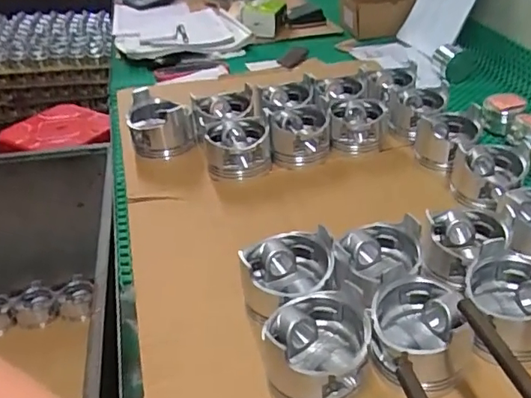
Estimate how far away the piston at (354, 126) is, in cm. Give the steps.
Endpoints: (329, 125), (387, 125)
Physical span ≈ 9.1 cm
Apparent span = 387 - 329 = 58 px
Focal length ≈ 520 px
Depth = focal length × physical span / apparent span = 520 × 9.1 / 58 = 81.6 cm
